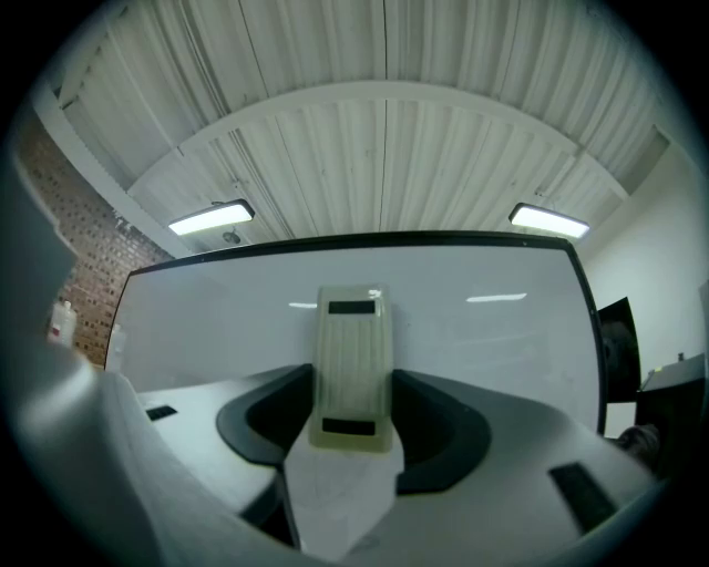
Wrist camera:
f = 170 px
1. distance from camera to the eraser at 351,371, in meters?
0.093 m
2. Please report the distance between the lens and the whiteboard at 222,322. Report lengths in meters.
0.187 m
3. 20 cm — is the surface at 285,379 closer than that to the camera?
Yes
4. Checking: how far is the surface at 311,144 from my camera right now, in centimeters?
104.6 cm
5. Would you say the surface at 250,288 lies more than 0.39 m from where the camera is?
No
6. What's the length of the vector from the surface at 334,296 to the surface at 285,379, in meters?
0.056 m
